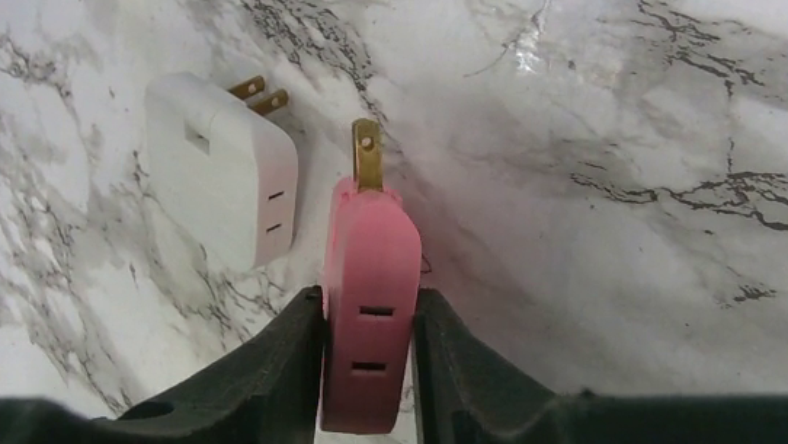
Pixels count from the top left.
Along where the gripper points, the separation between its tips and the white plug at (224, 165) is 5.1 centimetres.
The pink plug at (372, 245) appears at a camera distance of 11.9 centimetres.
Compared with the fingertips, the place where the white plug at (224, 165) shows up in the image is higher.
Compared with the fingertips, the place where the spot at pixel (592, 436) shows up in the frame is lower.
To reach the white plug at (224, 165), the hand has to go left.
